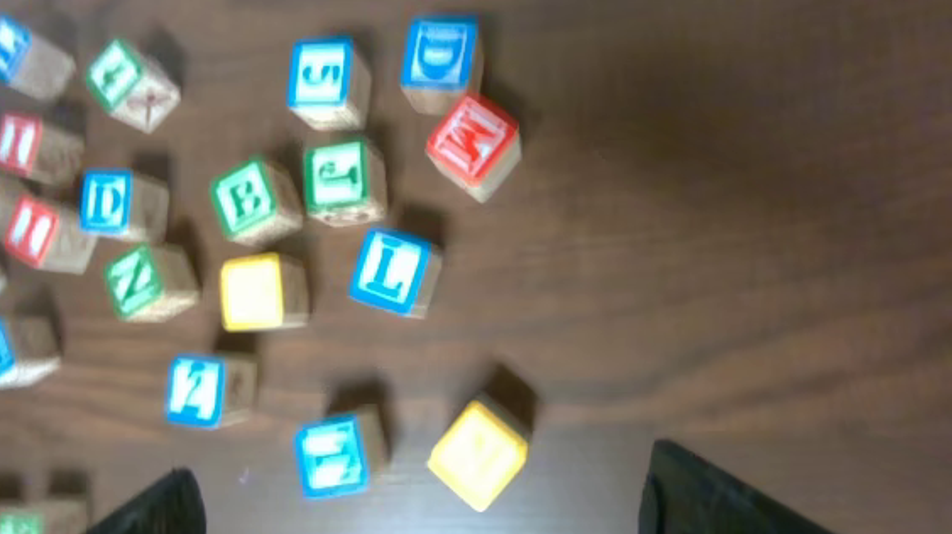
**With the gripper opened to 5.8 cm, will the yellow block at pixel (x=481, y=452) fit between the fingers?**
yes

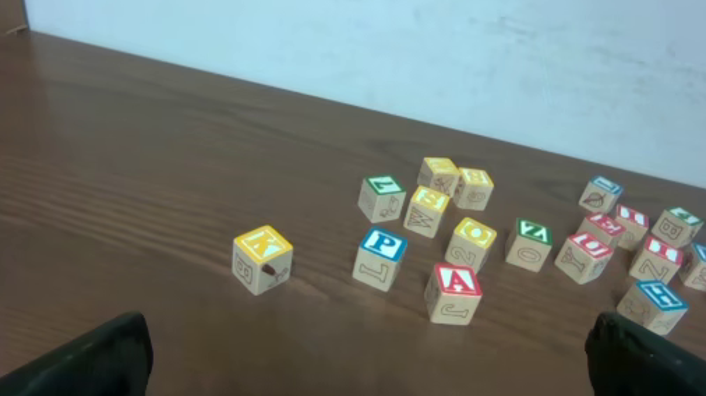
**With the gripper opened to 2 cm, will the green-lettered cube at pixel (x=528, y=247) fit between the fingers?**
no

